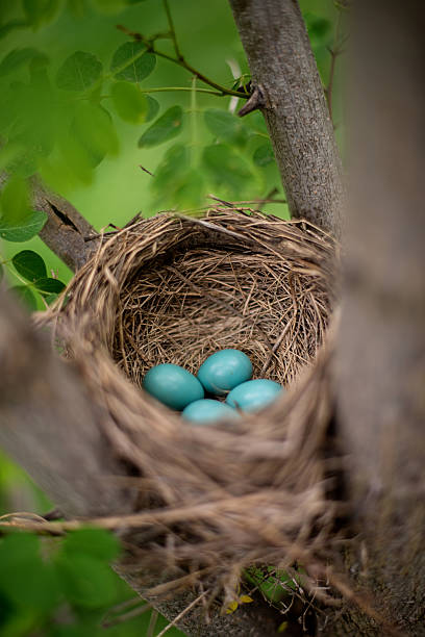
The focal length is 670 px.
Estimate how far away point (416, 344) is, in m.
0.183
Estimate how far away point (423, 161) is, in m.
0.168
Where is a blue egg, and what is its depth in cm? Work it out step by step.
Position in the image: (173, 385)
Edges: (145, 376), (203, 396)
Size in pixels = sqrt((203 - 145)^2 + (396 - 376)^2) = 61 px
True size ≈ 3.0 cm
Depth = focal length * true size / size in pixels = 670 * 3.0 / 61 = 33.0 cm
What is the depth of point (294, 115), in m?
0.282
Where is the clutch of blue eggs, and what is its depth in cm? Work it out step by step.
Position in the image: (211, 384)
Edges: (143, 387), (283, 388)
Size in pixels = sqrt((283 - 143)^2 + (388 - 387)^2) = 140 px
True size ≈ 7.0 cm
Depth = focal length * true size / size in pixels = 670 * 7.0 / 140 = 33.5 cm
